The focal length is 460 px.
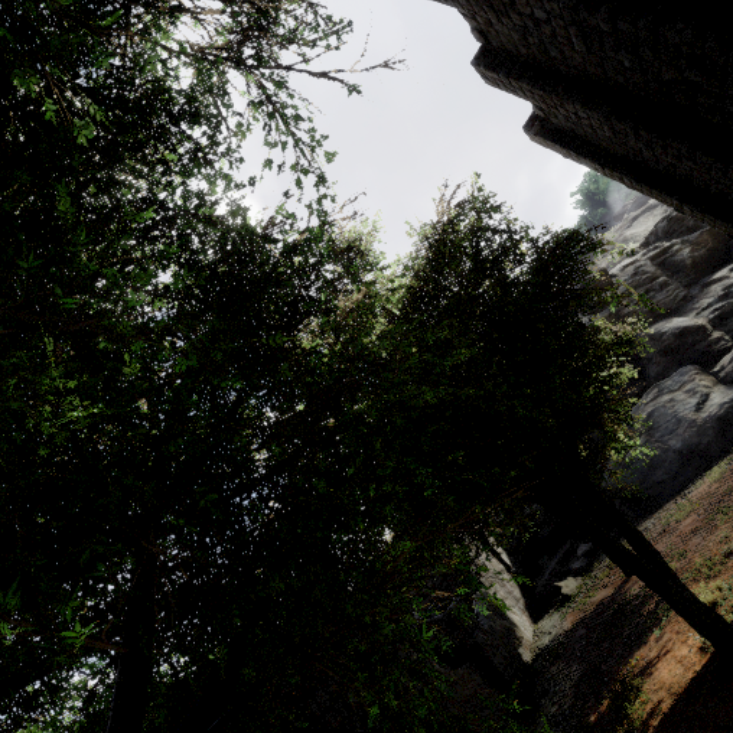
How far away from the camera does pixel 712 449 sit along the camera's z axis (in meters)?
19.8

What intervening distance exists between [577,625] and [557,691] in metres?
3.52

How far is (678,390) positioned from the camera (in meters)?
22.3

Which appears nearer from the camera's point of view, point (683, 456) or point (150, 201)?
point (150, 201)

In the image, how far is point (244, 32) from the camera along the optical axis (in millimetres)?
3772

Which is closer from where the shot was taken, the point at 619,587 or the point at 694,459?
the point at 619,587

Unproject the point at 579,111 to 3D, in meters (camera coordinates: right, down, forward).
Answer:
(5.27, -6.37, 11.62)

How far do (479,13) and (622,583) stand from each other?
1759 cm

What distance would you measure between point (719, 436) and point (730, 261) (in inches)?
502

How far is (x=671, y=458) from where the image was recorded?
20979 mm

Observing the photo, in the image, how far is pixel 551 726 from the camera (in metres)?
12.3

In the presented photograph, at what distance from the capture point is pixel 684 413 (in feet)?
69.3

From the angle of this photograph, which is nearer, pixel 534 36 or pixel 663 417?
pixel 534 36

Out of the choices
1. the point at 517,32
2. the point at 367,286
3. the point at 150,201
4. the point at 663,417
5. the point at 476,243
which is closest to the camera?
the point at 150,201

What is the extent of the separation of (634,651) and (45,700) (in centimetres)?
1333

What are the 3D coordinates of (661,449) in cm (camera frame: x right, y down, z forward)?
(1298, 361, 2146)

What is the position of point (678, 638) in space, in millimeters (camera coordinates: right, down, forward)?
(6983, 6090, 11104)

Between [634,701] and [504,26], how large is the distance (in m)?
14.9

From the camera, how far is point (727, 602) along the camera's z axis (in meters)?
10.6

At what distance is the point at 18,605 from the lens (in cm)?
179

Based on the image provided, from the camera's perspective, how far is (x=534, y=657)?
694 inches

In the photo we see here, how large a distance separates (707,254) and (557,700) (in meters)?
24.7

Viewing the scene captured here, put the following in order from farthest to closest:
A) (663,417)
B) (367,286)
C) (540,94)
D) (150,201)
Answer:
1. (663,417)
2. (540,94)
3. (367,286)
4. (150,201)
